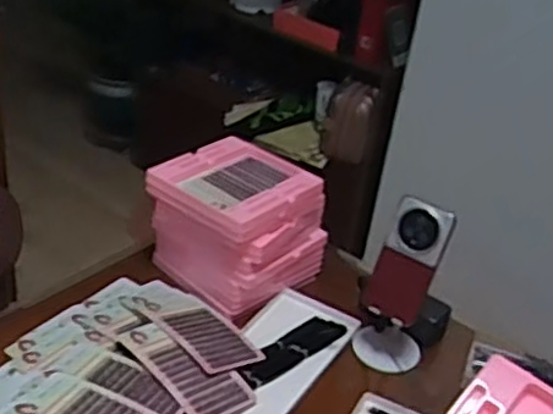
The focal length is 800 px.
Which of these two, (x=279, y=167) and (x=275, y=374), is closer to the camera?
(x=275, y=374)

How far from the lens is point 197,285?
1.220m

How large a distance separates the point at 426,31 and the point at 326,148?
548 mm

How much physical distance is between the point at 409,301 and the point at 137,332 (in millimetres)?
375

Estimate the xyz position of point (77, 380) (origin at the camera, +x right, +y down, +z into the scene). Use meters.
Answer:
(-0.240, 0.210, 0.952)

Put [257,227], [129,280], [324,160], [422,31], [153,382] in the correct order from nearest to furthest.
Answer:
1. [153,382]
2. [257,227]
3. [129,280]
4. [422,31]
5. [324,160]

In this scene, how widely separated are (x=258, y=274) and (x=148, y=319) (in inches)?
7.27

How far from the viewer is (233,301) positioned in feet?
3.848

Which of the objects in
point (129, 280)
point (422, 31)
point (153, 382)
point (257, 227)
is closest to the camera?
point (153, 382)

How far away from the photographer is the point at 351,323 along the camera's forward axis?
1206 mm

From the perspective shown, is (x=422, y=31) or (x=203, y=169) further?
(x=422, y=31)

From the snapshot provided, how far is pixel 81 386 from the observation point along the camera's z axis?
94.6 centimetres

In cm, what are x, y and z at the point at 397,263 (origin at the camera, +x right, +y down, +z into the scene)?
(16.5, 7.7, 110.1)

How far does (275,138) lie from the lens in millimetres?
2476

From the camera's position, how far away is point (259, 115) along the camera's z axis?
2.601 meters

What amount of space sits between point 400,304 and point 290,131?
1.442 meters

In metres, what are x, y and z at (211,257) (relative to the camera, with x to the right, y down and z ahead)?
(-0.097, 0.074, 1.179)

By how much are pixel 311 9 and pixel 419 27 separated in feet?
1.336

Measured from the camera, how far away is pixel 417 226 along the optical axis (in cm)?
106.8

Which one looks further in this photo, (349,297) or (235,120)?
(235,120)

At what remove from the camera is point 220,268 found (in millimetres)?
1167

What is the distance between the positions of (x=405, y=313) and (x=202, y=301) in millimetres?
306

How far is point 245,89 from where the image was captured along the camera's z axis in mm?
2818
